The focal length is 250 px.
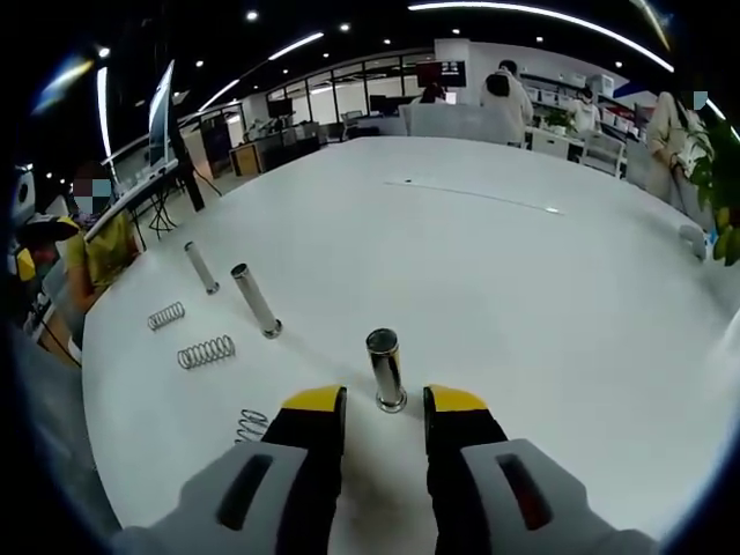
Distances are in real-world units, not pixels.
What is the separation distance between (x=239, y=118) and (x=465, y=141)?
623.6cm

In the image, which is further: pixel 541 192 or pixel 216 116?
pixel 216 116

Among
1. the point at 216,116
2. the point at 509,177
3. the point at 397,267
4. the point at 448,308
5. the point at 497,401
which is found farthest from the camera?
the point at 216,116

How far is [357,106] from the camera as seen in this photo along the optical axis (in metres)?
4.851

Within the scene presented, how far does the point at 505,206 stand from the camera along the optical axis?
0.298 m

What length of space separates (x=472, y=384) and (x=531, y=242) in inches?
7.16

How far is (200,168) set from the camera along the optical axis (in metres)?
4.240

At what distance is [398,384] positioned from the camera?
0.105 m

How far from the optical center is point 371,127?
3.855 metres

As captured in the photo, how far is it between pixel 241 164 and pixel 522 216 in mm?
5645

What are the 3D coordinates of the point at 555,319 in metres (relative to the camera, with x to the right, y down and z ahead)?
(0.131, 0.028, 0.149)

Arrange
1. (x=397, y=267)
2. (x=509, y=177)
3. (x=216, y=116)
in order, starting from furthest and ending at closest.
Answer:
1. (x=216, y=116)
2. (x=509, y=177)
3. (x=397, y=267)

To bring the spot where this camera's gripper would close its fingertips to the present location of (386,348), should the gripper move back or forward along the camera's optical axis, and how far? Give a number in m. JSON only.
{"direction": "back", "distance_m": 0.040}

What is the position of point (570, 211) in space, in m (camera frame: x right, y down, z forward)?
(0.296, -0.112, 0.287)

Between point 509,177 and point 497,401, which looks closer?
point 497,401

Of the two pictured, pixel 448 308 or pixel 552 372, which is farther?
pixel 448 308

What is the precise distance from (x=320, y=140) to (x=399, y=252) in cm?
567.6

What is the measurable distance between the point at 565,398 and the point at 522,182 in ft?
1.356

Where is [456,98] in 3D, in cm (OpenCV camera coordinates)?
(90.9, -222.5, 225.4)

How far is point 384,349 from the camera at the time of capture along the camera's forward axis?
0.278ft

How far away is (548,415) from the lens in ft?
0.325

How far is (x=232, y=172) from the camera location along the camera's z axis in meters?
4.678

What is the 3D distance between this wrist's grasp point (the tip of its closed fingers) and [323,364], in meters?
0.046

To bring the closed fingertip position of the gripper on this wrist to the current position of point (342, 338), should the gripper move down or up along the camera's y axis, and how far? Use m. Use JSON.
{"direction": "up", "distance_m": 0.024}

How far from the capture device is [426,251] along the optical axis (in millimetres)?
228

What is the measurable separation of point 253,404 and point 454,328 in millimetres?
139

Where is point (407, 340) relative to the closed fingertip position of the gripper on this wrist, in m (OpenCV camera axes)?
(0.013, -0.024, 0.029)
